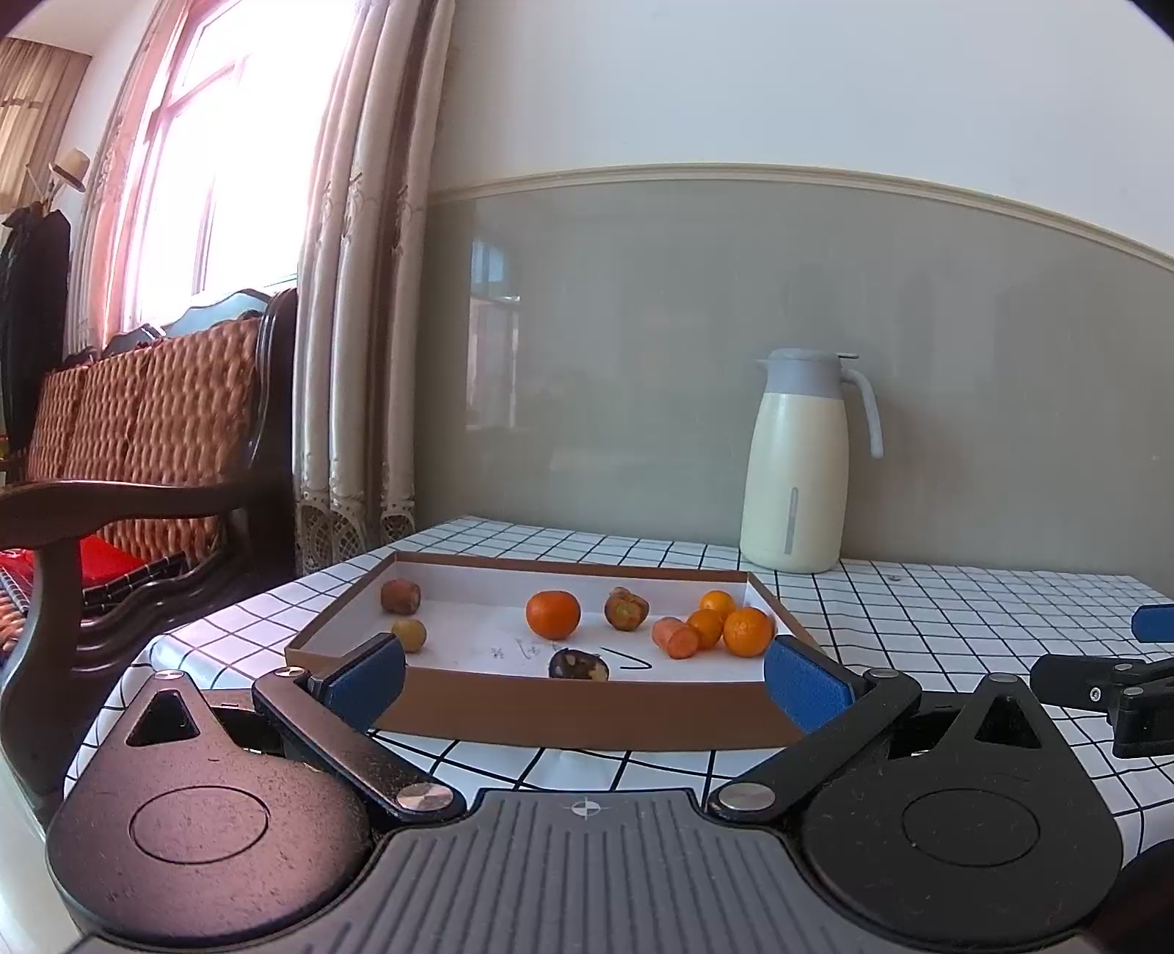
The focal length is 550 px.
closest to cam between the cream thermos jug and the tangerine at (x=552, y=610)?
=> The tangerine.
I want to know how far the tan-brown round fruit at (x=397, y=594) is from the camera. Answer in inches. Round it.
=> ~17 inches.
